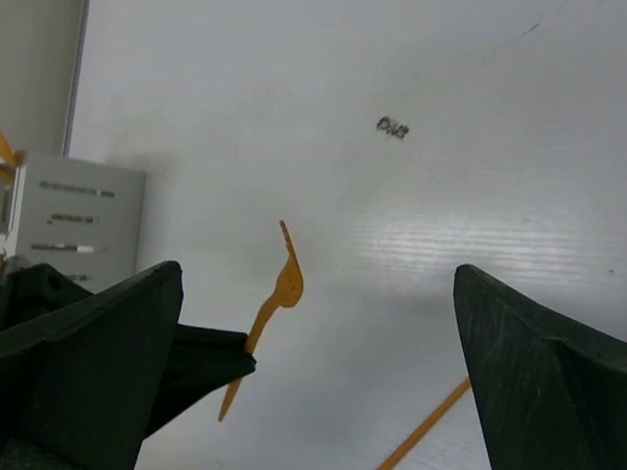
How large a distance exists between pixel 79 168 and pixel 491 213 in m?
0.42

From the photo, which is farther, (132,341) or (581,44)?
(581,44)

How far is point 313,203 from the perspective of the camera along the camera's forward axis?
39.7 cm

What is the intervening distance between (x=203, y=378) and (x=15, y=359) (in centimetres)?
19.5

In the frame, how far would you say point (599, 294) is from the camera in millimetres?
258

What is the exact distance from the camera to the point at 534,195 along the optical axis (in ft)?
0.93

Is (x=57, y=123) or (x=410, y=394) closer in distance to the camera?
(x=410, y=394)

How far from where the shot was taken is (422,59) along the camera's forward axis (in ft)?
1.12

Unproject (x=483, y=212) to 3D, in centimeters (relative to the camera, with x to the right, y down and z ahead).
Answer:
(11.1, -1.5, 30.4)

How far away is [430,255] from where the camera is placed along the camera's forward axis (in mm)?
325

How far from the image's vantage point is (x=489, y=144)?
11.99 inches

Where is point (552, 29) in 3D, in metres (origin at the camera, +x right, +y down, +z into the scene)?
(0.150, -0.129, 0.284)

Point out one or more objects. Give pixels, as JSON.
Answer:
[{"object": "fork", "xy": [284, 286]}]

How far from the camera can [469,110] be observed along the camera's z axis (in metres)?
0.32

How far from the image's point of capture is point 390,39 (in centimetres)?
36.1

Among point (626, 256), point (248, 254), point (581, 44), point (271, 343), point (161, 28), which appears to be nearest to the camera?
point (626, 256)

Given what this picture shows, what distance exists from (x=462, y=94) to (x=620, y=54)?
0.10m

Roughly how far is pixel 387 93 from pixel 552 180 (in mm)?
142
